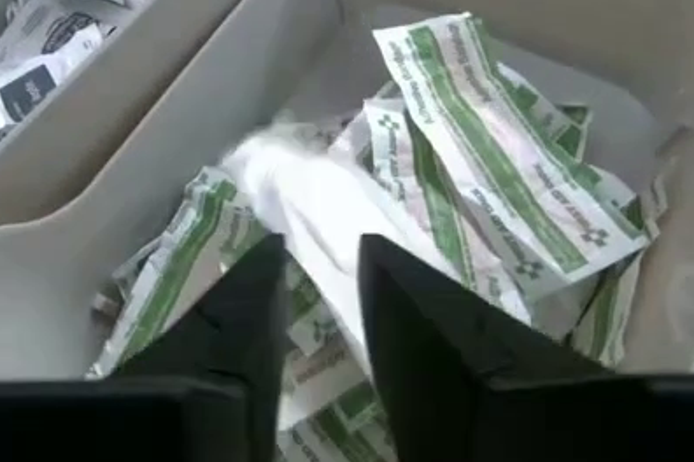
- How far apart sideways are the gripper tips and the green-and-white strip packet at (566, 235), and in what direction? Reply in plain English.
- Around 2.3 inches right.
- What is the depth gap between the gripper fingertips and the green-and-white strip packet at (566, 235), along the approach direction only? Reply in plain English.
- It's 1.0 inches.
